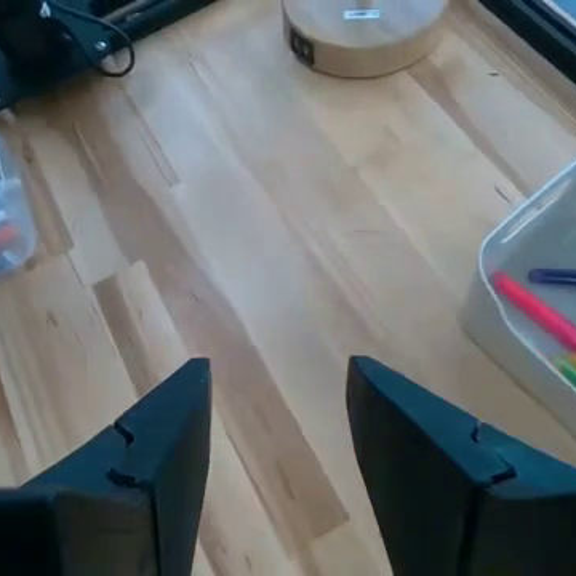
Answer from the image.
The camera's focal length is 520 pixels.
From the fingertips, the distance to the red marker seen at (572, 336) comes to 28.7 cm.
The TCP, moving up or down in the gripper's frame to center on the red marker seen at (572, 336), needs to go 8.4 cm down.
